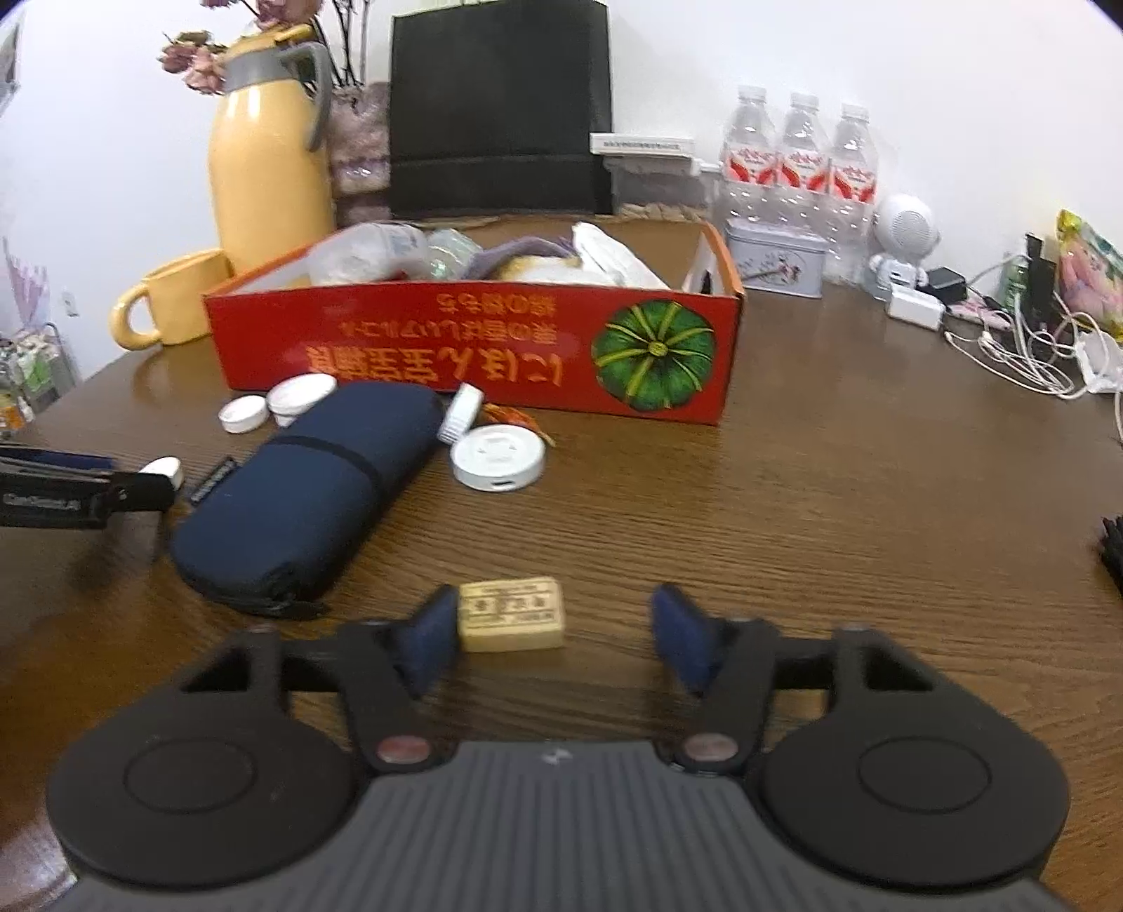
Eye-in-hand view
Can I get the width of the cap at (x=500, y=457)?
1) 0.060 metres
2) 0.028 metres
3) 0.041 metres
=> 3
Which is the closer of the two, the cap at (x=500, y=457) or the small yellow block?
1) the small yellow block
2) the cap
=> 1
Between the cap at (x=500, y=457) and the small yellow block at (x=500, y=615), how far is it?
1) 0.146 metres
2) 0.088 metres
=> 2
